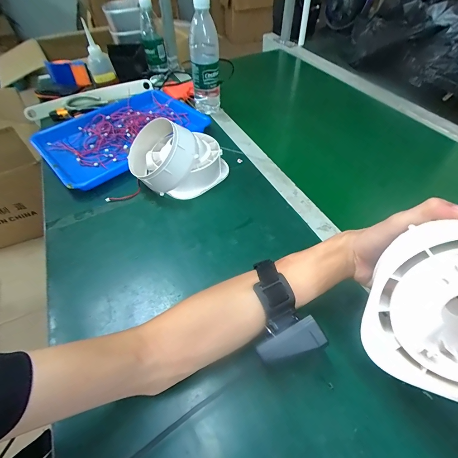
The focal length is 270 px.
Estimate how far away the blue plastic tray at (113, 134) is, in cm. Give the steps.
Endpoints: (50, 168), (182, 102)
Physical span ≈ 34.6 cm
Span in the image = √((182 − 50)² + (168 − 102)²) = 148 px
Distance = focal length × physical span ÷ span in the image = 270 × 34.6 ÷ 148 = 63.1 cm
